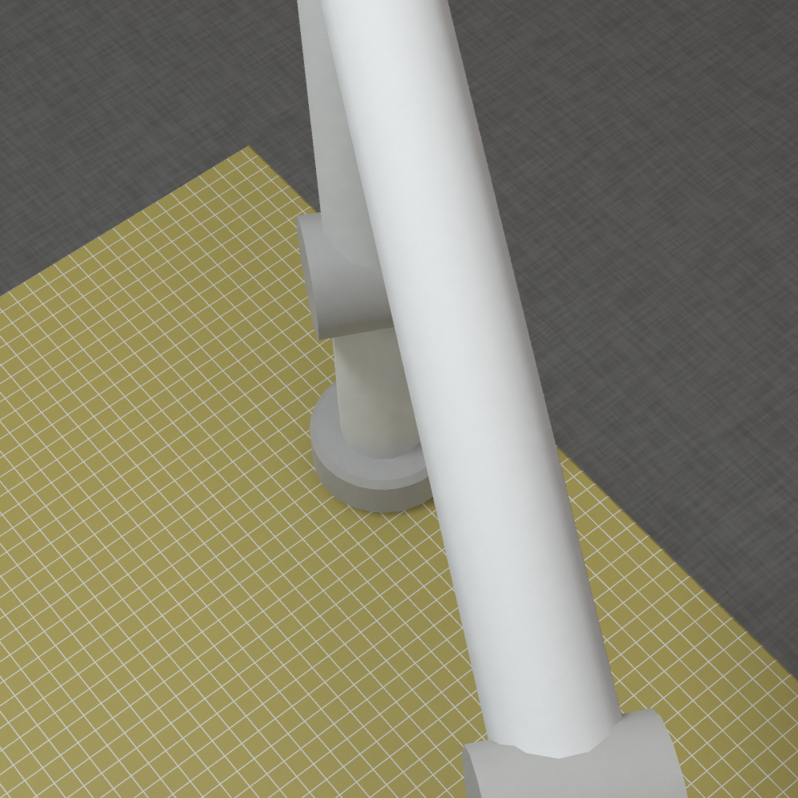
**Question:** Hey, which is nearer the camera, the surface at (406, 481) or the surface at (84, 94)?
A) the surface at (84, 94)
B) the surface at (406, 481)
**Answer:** B

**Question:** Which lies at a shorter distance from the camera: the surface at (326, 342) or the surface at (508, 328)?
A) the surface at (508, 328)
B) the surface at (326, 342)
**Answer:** A

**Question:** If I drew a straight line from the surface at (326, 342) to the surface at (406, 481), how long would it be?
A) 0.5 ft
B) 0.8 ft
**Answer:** A

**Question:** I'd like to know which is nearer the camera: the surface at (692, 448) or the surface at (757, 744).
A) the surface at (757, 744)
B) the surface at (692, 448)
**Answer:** A

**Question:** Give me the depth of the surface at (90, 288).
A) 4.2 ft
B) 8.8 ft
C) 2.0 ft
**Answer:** A

